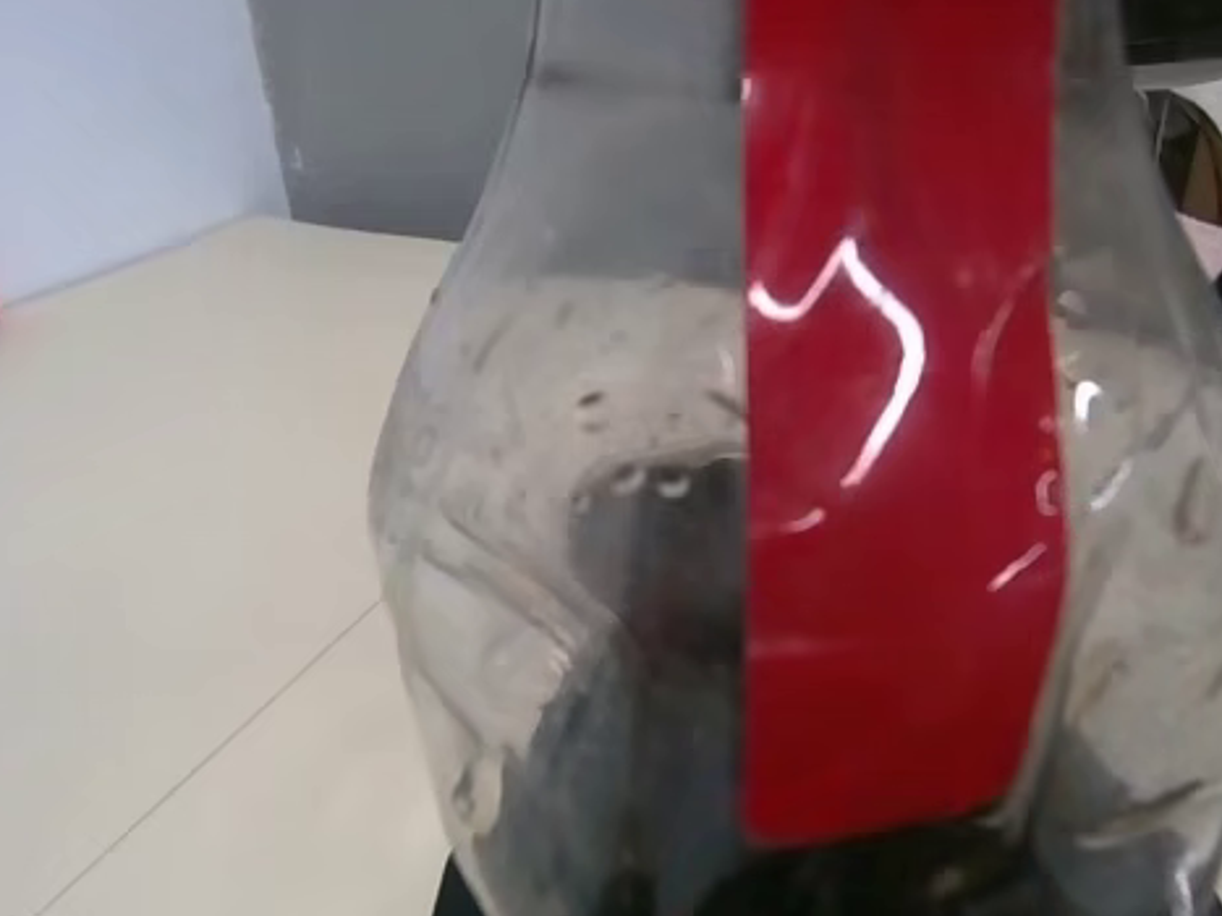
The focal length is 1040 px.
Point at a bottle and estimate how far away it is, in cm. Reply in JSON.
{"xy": [836, 532], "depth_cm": 6.0}
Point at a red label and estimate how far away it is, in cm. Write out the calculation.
Location: (906, 540)
Opposite edges: (748, 377), (1052, 378)
Span in pixels = √((1052 − 748)² + (378 − 377)²) = 304 px
Actual span ≈ 1.8 cm
Distance = focal length × actual span / span in pixels = 1040 × 1.8 / 304 = 6.2 cm
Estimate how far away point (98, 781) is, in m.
0.30
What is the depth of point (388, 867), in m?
0.27
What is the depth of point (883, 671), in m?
0.06
